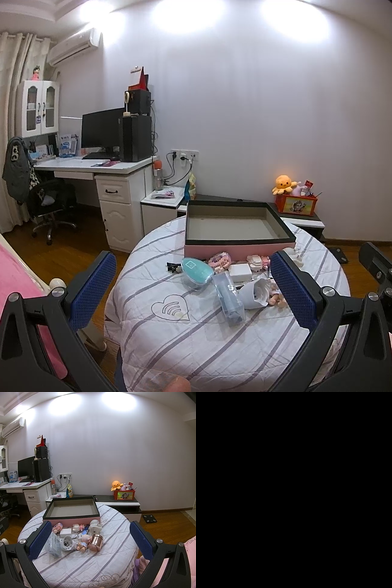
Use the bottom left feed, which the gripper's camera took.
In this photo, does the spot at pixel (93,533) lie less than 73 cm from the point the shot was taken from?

Yes

